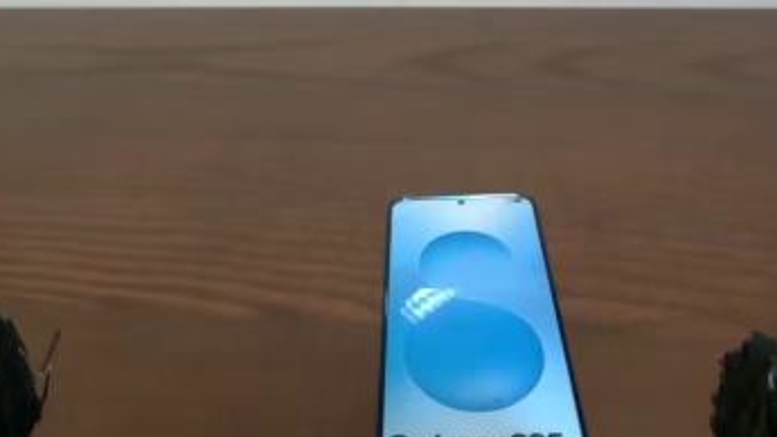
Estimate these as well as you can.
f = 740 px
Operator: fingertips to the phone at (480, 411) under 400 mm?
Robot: Yes
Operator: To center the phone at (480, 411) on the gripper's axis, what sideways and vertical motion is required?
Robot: 40 mm to the right and 140 mm down
